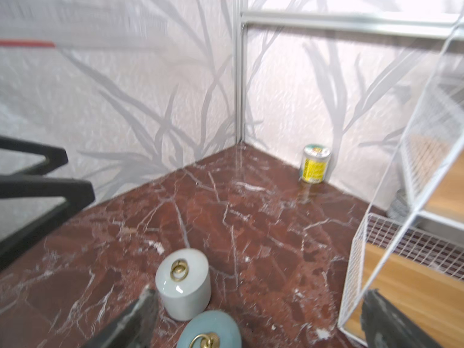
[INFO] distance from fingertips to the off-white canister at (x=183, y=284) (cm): 23.2
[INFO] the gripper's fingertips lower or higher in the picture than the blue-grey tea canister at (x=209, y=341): higher
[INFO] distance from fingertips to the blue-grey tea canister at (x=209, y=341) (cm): 18.5
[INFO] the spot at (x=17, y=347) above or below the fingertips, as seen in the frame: below
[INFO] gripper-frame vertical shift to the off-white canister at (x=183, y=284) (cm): 15.9 down
